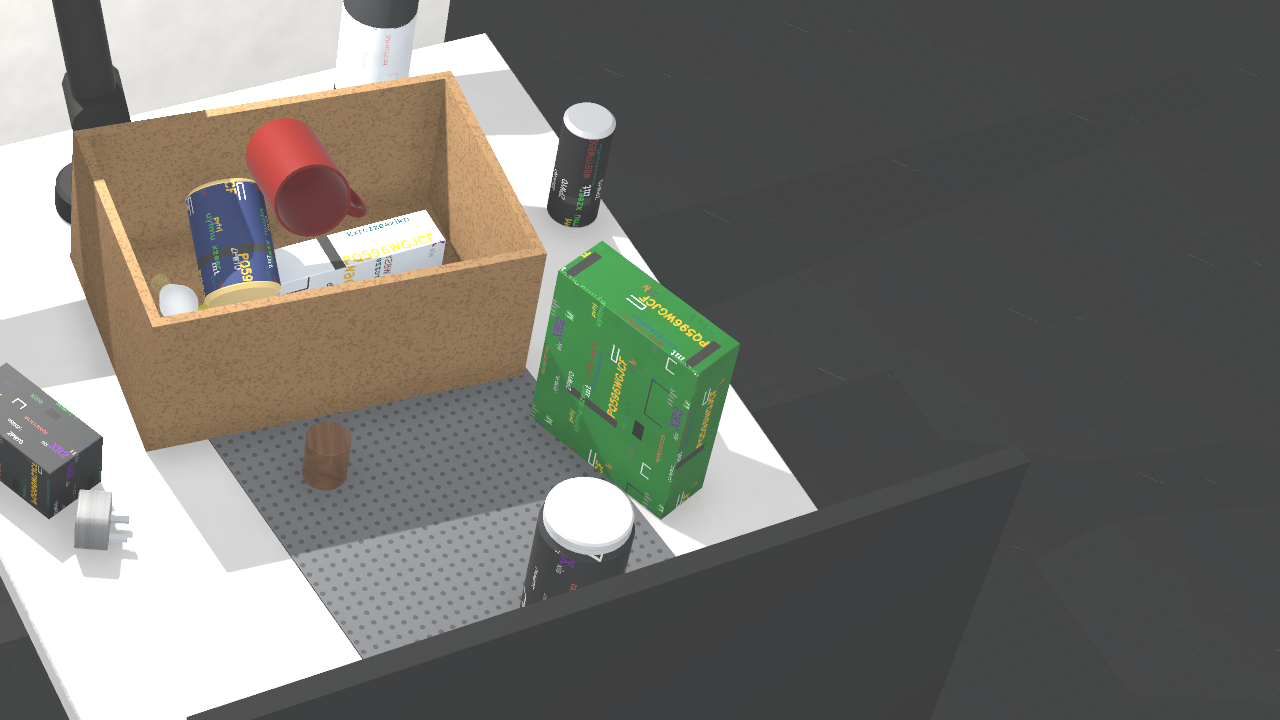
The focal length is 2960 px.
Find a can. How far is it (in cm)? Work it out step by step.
Position in the image: (232, 242)
Edges: (221, 180), (244, 301)
Apparent span = √((244 - 221)² + (301 - 180)²) = 123 px
Actual span ≈ 11.7 cm
Depth = focal length · actual span / apparent span = 2960 · 11.7 / 123 = 281.6 cm
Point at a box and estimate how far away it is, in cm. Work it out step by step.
Position in the image: (632, 379)
Edges: (549, 318), (713, 441)
Apparent span = √((713 - 549)² + (441 - 318)²) = 205 px
Actual span ≈ 19.2 cm
Depth = focal length · actual span / apparent span = 2960 · 19.2 / 205 = 277.2 cm
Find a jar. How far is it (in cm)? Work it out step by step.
Position in the image: (578, 538)
Edges: (534, 538), (628, 557)
Apparent span = √((628 - 534)² + (557 - 538)²) = 96 px
Actual span ≈ 8.4 cm
Depth = focal length · actual span / apparent span = 2960 · 8.4 / 96 = 259.0 cm
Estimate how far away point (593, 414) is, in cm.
278.6
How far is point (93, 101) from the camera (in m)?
2.822
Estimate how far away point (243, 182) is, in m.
2.813
